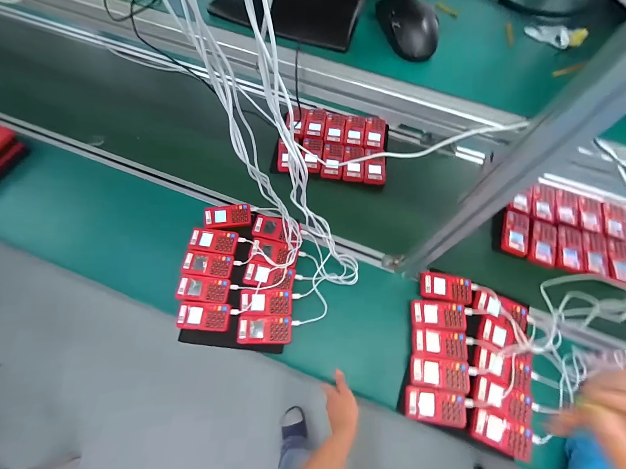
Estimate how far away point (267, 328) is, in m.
0.663
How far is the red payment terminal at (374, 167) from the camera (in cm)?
87.3
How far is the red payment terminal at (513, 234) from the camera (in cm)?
78.9
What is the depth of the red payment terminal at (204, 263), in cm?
73.0
